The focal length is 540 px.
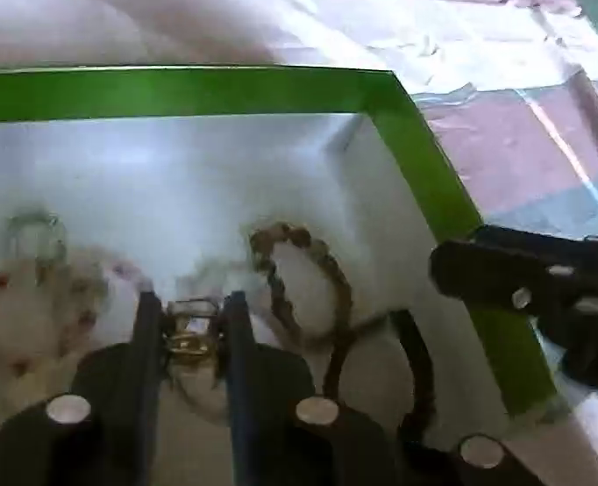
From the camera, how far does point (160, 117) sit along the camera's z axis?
262 millimetres

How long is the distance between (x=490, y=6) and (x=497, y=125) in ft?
0.837

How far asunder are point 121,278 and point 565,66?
0.579 m

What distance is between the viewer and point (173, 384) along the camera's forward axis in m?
0.233

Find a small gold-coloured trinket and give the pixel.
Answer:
[188, 326]

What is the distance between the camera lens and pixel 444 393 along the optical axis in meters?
0.269

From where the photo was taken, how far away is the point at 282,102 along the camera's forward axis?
11.37 inches

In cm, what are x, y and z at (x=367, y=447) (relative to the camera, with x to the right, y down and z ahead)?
(1.1, 2.9, 7.3)

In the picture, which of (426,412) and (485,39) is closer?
(426,412)

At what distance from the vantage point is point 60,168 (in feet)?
0.852

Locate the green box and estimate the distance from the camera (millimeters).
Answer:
(444, 175), 277 millimeters

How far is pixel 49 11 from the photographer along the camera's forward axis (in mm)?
319

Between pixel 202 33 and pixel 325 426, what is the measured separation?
14.01 inches

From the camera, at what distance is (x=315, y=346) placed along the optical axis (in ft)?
0.888

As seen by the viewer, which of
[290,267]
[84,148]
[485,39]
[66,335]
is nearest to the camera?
[66,335]

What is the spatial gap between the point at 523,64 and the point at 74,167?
1.627 feet

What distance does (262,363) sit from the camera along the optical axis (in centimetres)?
9.4

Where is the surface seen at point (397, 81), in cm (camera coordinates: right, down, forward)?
(5.9, -9.0, 29.8)
